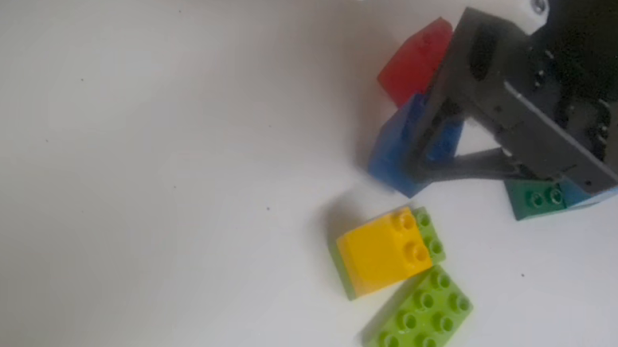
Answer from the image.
Teleop here, how wide is the yellow brick seen at (382, 253) so I can set the jaws, in millimetres?
Answer: 41
camera to the yellow brick seen at (382, 253) distance pls
(Unit: millimetres)
Answer: 268
